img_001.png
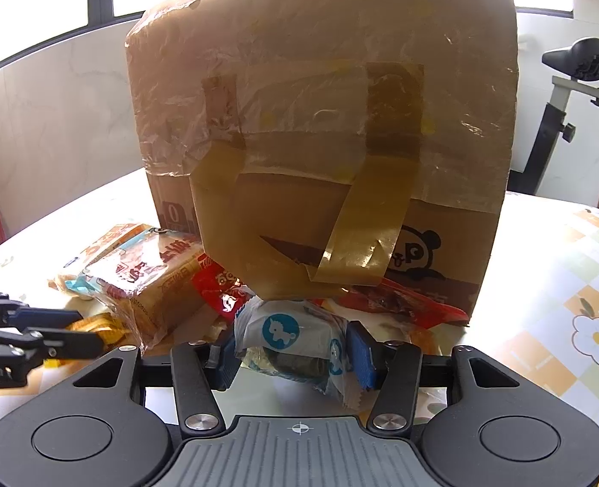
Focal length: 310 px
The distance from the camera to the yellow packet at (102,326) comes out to 7.4 inches.
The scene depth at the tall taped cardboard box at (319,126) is 6.6 inches.
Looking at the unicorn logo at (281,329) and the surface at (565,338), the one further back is the surface at (565,338).
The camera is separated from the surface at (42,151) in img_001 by 35.7 inches.
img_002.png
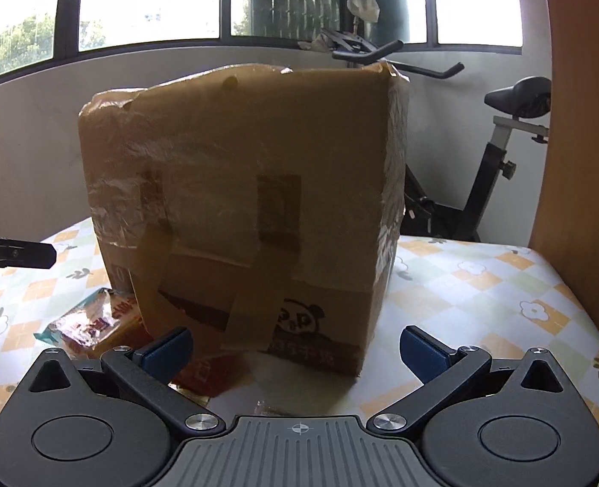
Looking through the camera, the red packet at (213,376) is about 9.1 inches away.
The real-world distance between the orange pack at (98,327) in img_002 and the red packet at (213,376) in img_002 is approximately 4.4 inches.
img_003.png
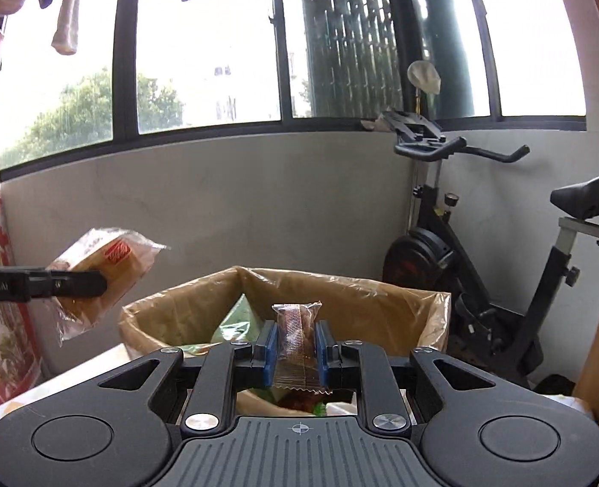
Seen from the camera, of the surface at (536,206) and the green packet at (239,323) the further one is the surface at (536,206).
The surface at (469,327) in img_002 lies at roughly 11.3 inches from the camera.
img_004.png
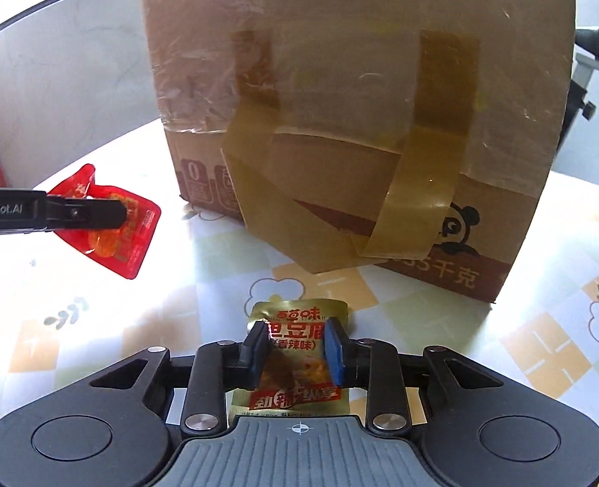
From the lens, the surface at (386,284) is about 8.2 inches away.
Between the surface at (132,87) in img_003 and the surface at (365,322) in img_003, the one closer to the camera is the surface at (365,322) in img_003.
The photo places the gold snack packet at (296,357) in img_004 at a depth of 4.9 inches.
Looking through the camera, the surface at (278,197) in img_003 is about 52.5 inches away.
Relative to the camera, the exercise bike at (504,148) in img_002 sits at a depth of 30.3 inches.
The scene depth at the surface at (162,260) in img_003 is 48.2 inches.
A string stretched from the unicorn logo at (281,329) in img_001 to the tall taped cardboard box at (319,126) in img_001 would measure 4.3 inches.
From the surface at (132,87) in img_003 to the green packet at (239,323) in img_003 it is 53.1 inches.
